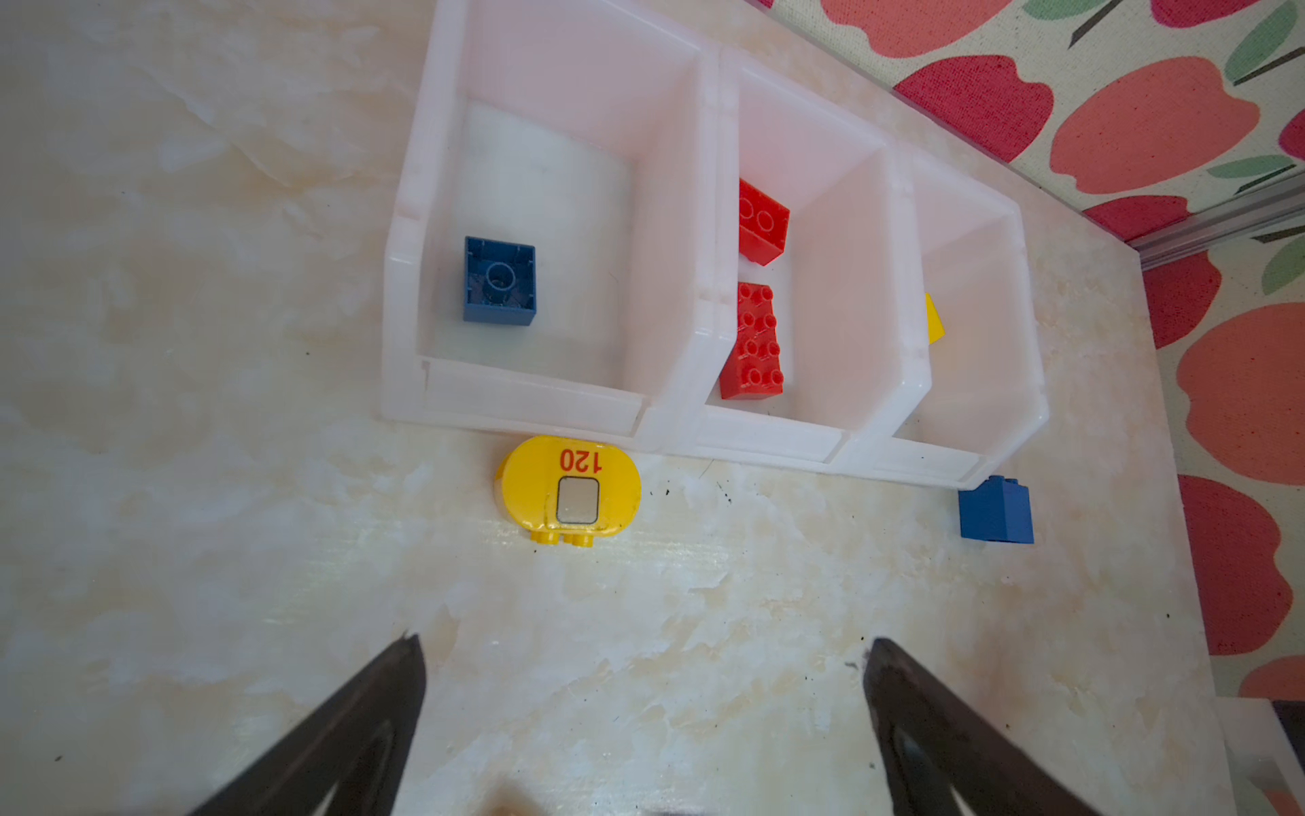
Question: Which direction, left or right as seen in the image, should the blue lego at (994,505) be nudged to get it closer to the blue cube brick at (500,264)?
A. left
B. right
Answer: A. left

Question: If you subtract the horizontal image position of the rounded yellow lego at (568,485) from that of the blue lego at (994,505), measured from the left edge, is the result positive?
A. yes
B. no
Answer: A. yes

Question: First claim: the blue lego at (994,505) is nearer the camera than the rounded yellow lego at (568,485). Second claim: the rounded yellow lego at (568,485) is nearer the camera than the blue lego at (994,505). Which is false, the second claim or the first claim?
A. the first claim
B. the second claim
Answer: A. the first claim

